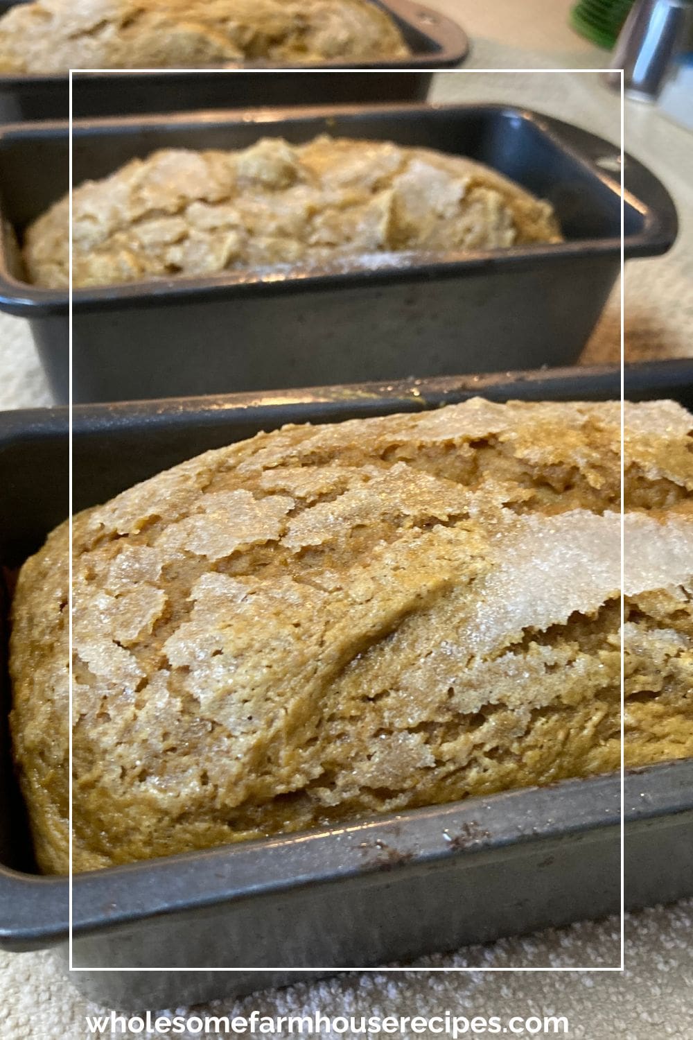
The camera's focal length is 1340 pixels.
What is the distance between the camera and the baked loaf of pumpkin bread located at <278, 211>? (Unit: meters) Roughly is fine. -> approximately 0.51 m
